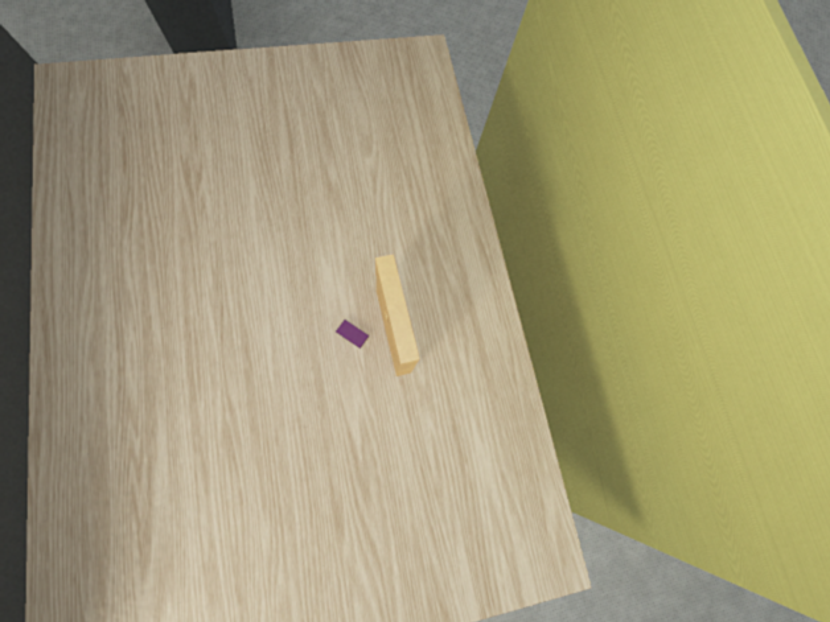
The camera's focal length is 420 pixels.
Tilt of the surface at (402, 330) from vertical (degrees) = 90°
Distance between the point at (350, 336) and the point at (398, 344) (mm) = 207 millimeters
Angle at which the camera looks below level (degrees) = 74°
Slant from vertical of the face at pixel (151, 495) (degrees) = 90°
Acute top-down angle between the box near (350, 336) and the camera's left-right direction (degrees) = 34°
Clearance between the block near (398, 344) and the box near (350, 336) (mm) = 36 millimeters
